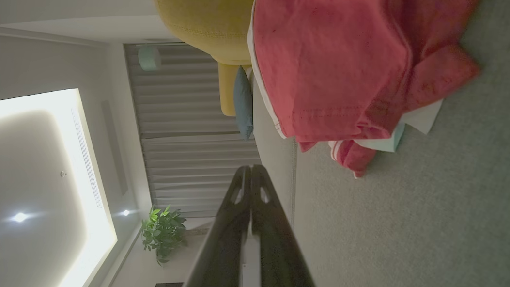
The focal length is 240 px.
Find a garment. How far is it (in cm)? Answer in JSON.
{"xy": [346, 52], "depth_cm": 14.8}
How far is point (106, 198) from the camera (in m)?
3.242
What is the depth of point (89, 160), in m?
2.941
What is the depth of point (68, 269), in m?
2.543
